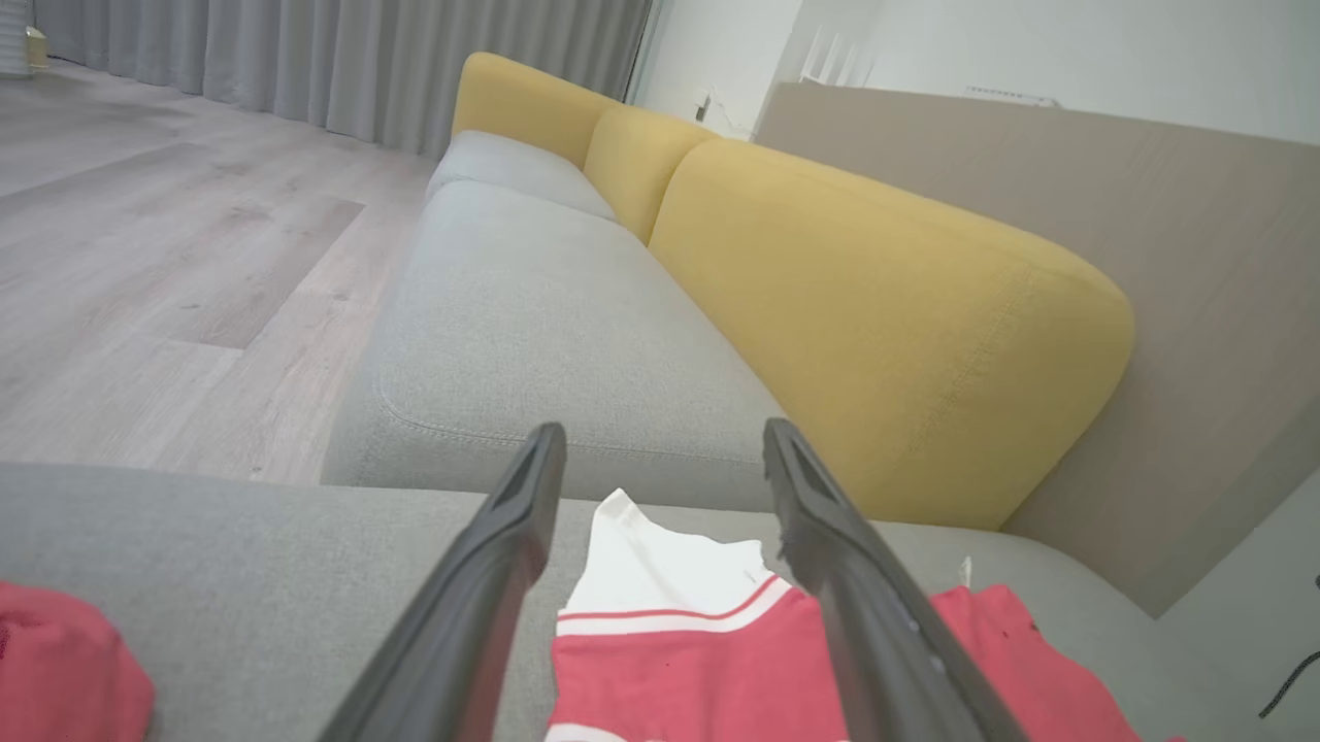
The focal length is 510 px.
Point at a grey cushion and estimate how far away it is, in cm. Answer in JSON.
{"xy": [542, 328], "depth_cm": 63.1}
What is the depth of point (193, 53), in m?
2.482
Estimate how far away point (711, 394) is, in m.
0.651
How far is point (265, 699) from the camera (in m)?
0.202
